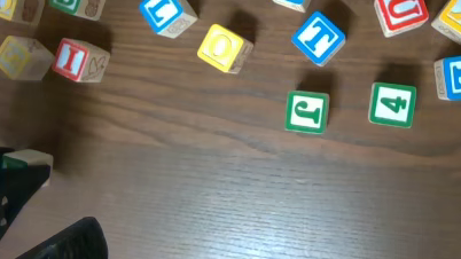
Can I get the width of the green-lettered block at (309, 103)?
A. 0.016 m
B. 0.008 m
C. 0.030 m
C
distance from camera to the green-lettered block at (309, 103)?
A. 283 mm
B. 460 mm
A
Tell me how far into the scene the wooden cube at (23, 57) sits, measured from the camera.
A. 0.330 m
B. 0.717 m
A
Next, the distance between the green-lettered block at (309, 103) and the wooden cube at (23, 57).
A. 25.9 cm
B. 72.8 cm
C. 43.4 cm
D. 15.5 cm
A
